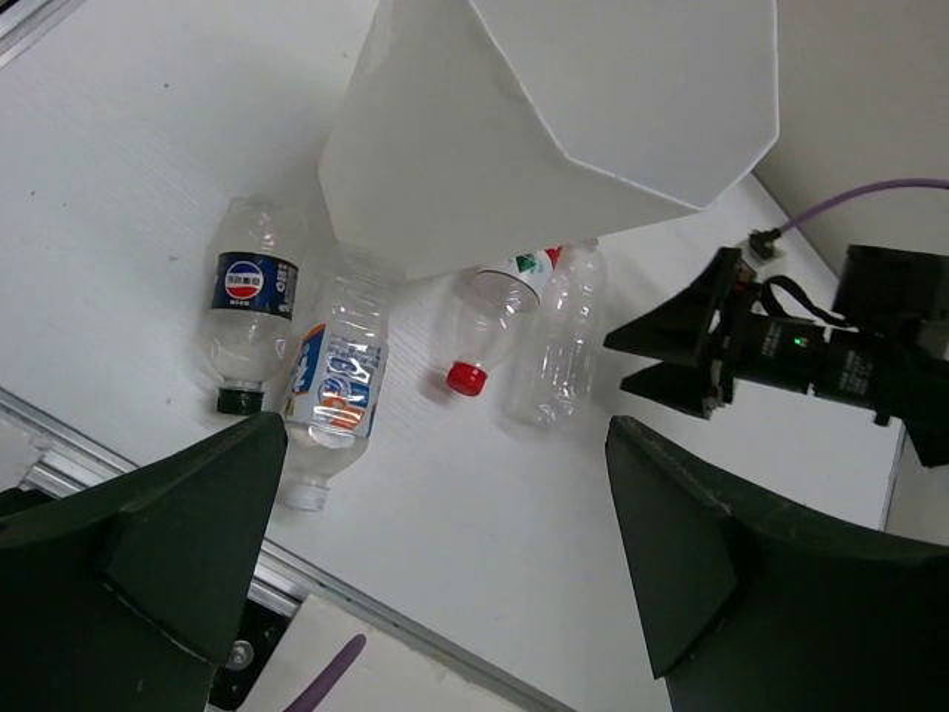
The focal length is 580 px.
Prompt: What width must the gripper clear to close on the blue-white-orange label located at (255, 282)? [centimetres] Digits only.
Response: 5.2

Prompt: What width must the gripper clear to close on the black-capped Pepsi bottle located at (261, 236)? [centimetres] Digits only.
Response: 5.3

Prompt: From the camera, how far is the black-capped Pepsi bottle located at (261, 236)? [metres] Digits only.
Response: 0.406

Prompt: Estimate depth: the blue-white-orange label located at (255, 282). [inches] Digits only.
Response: 15.7

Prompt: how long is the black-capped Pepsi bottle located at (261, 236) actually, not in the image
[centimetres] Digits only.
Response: 15.6

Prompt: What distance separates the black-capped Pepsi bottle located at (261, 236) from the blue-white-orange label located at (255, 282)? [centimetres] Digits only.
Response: 3.5

